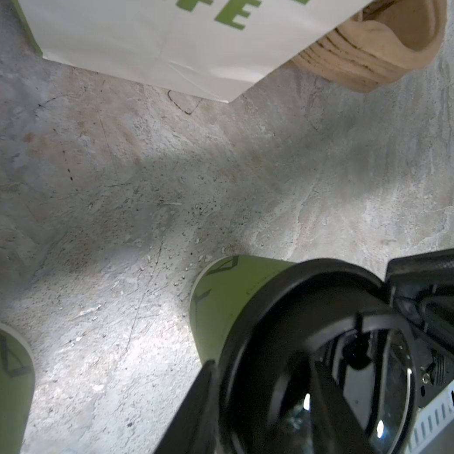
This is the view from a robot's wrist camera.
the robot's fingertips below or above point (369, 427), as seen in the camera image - above
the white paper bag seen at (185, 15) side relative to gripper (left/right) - left
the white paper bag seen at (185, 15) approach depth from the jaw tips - 0.061 meters
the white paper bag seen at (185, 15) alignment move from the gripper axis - left: 0.025 meters, up: 0.098 meters
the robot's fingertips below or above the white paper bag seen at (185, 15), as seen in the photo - below
